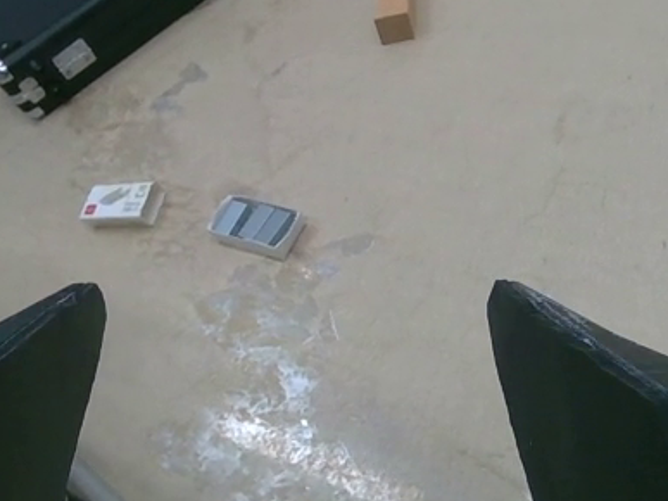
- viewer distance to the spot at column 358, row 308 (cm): 37.8
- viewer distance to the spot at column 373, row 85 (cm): 47.7
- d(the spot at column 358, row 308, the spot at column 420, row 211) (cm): 7.1
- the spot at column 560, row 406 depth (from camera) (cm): 11.3
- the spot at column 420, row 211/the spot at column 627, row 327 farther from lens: spot at column 420, row 211
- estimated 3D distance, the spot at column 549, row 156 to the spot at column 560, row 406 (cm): 30.7
